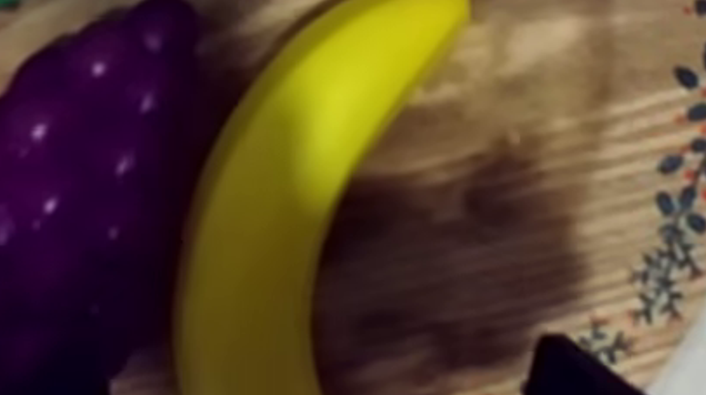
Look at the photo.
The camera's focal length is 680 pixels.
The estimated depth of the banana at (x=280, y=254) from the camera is 5 in.
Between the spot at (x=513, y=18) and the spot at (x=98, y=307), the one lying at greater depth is the spot at (x=513, y=18).
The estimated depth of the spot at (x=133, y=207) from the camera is 5 in.
